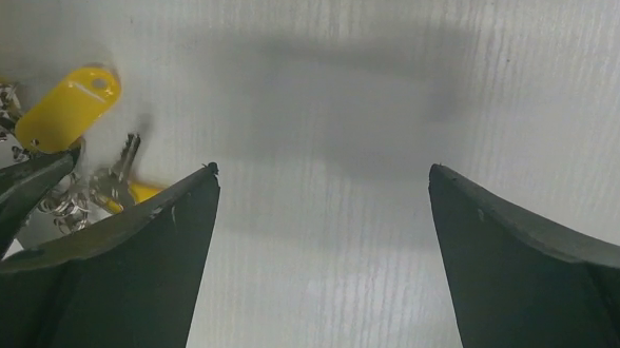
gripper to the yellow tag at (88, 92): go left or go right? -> left
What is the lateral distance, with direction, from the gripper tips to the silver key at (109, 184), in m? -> 0.101 left
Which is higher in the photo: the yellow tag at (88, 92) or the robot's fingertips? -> the yellow tag at (88, 92)
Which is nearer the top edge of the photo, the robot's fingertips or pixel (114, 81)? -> pixel (114, 81)
